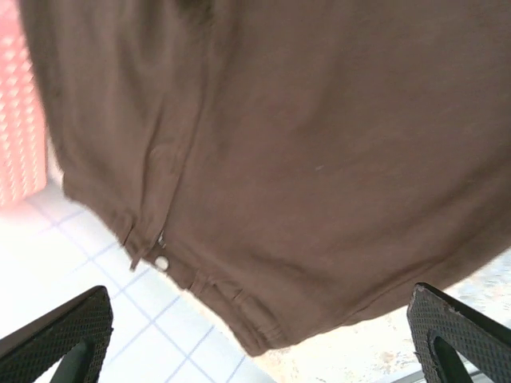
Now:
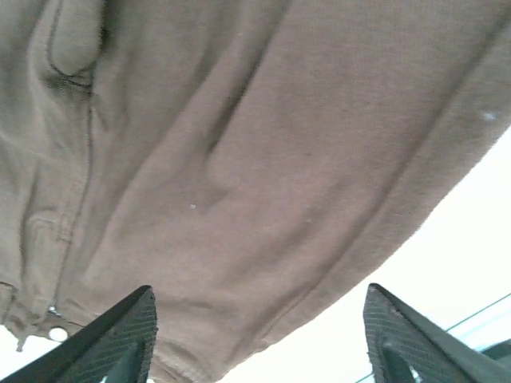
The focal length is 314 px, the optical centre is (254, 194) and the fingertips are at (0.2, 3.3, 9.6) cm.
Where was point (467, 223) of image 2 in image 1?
out of view
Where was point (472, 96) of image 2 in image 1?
out of view
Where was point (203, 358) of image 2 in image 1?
[283, 319]
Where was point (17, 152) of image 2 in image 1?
[148, 86]
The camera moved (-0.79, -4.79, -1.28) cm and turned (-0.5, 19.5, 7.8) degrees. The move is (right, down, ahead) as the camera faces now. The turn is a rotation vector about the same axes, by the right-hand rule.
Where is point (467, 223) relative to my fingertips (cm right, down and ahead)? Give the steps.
Match in image 1: out of view, so can't triangulate
Depth by eye ≈ 18.9 cm
Right of the camera ≈ 13.0 cm
Down from the camera ≈ 1.7 cm
From the fingertips = (right, down, depth) - fingertips = (13.0, 1.7, 18.9) - (0.2, 3.3, 9.6) = (12.8, -1.6, 9.3) cm
Is that point where the fingertips would close? no
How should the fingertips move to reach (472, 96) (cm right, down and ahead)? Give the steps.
Match in image 1: out of view, so can't triangulate
Depth by eye ≈ 15.6 cm
Right of the camera ≈ 11.0 cm
Down from the camera ≈ -4.9 cm
From the fingertips = (right, down, depth) - fingertips = (11.0, -4.9, 15.6) - (0.2, 3.3, 9.6) = (10.8, -8.2, 6.0) cm
Is that point where the fingertips would close? no
